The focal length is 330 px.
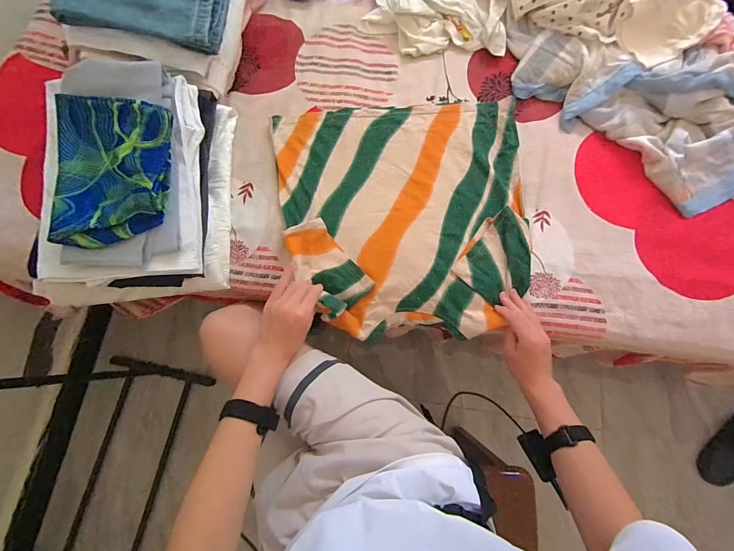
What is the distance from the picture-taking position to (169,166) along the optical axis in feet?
1.736

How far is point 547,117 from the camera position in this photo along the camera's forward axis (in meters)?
0.695

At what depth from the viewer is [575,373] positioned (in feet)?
3.508

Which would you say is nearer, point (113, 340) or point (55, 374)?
point (55, 374)

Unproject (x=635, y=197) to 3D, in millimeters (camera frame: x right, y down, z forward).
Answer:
(550, -159, 680)

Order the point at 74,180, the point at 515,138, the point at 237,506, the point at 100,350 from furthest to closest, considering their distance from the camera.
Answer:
the point at 100,350, the point at 515,138, the point at 74,180, the point at 237,506

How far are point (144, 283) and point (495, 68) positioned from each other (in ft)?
2.707

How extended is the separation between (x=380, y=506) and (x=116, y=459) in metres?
1.090

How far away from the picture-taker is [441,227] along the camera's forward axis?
2.069ft

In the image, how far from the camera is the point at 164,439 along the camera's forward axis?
1.076m

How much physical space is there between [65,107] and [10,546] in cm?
129.6

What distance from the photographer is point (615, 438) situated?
1.029 metres

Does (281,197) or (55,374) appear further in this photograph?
(55,374)

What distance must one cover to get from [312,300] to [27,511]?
1.274 meters

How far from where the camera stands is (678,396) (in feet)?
3.378

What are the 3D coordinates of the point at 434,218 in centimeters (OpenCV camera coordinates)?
(12.9, -10.9, 63.3)

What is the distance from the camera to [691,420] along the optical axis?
1014mm

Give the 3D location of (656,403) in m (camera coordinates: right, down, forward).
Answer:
(0.905, 0.401, 1.039)

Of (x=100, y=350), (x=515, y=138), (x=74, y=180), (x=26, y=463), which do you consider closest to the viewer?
(x=74, y=180)

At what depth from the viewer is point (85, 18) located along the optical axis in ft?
1.751

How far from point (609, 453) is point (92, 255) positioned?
1.394 m

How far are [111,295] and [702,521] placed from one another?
5.292 feet
